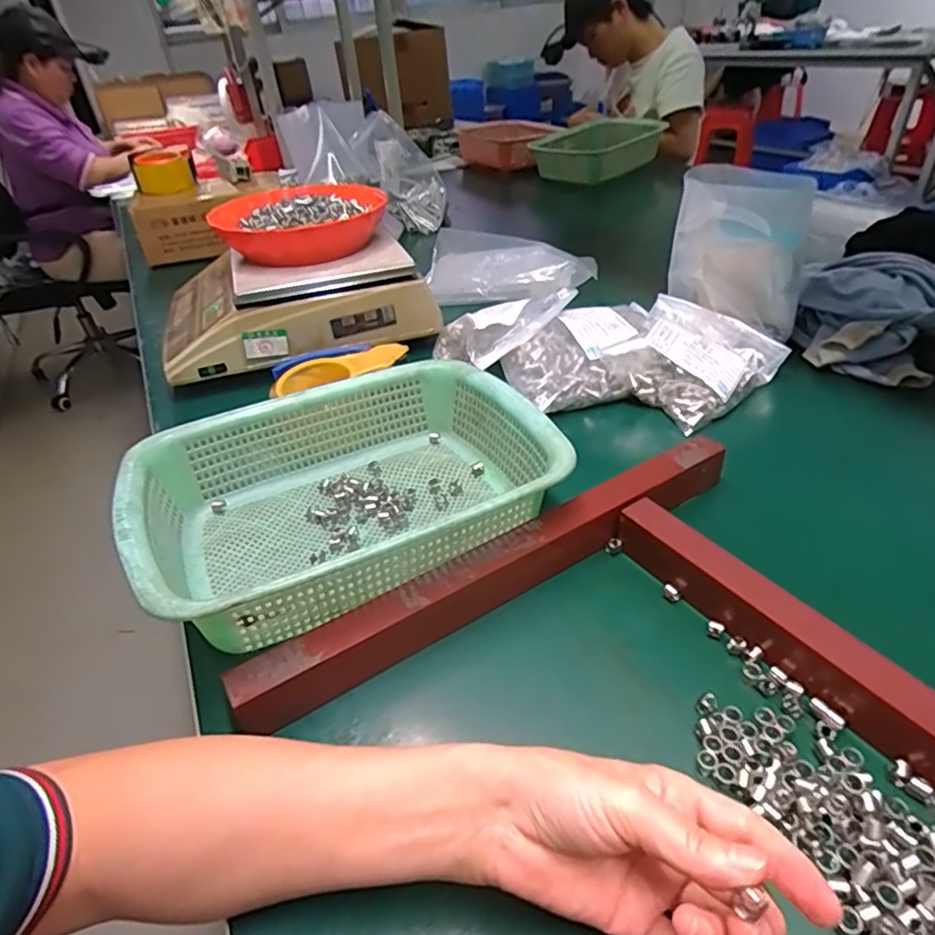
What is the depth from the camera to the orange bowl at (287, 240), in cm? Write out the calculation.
Opposite edges: (208, 225), (386, 206)
Physical size across the view ~ 22.2 cm
Size in the image = sqrt((386 - 208)**2 + (225 - 206)**2) = 179 px
Focal length ~ 600 px
Depth = focal length * physical size / size in the image = 600 * 22.2 / 179 = 74.4 cm
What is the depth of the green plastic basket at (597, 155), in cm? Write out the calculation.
Opposite edges: (537, 168), (666, 126)
Physical size across the view ~ 32.0 cm
Size in the image = sqrt((666 - 537)**2 + (168 - 126)**2) = 136 px
Depth = focal length * physical size / size in the image = 600 * 32.0 / 136 = 141.2 cm
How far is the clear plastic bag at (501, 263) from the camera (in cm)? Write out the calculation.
Opposite edges: (432, 255), (597, 276)
Physical size across the view ~ 24.7 cm
Size in the image = sqrt((597 - 432)**2 + (276 - 255)**2) = 166 px
Depth = focal length * physical size / size in the image = 600 * 24.7 / 166 = 89.3 cm
